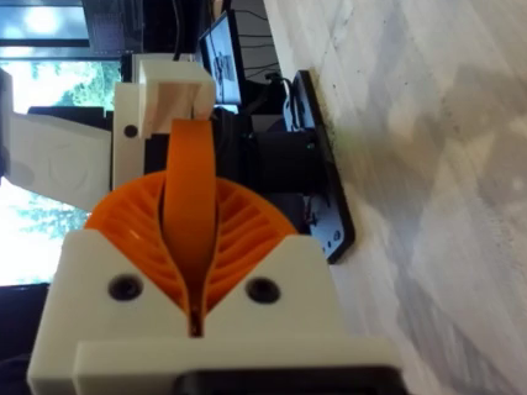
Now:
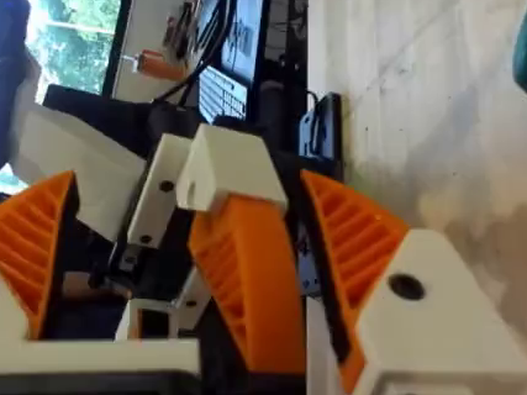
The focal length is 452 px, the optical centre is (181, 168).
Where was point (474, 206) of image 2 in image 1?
[427, 99]
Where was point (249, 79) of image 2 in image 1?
[238, 101]
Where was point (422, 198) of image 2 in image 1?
[388, 117]
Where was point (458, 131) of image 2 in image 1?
[397, 44]
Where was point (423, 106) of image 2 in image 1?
[368, 40]
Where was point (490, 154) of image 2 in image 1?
[425, 48]
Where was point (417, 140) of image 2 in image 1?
[371, 70]
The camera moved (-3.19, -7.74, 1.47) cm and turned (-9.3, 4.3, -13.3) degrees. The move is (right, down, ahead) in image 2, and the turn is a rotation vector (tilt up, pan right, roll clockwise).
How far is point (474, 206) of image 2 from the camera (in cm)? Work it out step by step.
In image 1: (427, 99)
Lens distortion: small
Corrected for the turn = (427, 99) rotated by (9.3, -4.3, 13.3) degrees = (408, 81)
Parallax in y = 81 - 206 = -125 px
Pixels from centre = 81 - 168 = -87 px
Depth = (focal length * move down - pixels from centre * move ahead) / parallax = (452 * (-7.74) - (-87) * 1.47) / (-125) = (-3498.48 - (-127.89)) / (-125) = -3370.59 / (-125) = 27.0 cm
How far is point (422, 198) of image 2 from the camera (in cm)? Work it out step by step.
In image 1: (388, 117)
Lens distortion: small
Corrected for the turn = (388, 117) rotated by (9.3, -4.3, 13.3) degrees = (367, 90)
Parallax in y = 90 - 198 = -108 px
Pixels from centre = 90 - 168 = -78 px
Depth = (focal length * move down - pixels from centre * move ahead) / parallax = (452 * (-7.74) - (-78) * 1.47) / (-108) = (-3498.48 - (-114.66)) / (-108) = -3383.82 / (-108) = 31.3 cm
